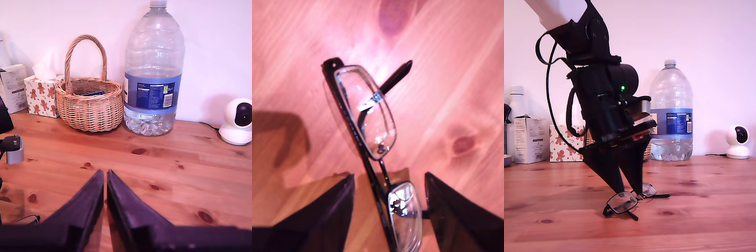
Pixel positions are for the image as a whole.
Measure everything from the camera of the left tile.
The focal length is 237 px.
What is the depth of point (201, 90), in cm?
70.9
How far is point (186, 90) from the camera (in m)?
0.722
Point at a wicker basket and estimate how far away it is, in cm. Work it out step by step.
Position in the image: (89, 102)
Opposite edges: (84, 34), (92, 132)
Size in pixels = √((92 − 84)² + (132 − 34)²) = 98 px
Physical size ≈ 27.4 cm
Distance = focal length × physical size / size in pixels = 237 × 27.4 / 98 = 66.3 cm
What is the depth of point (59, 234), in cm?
5.4
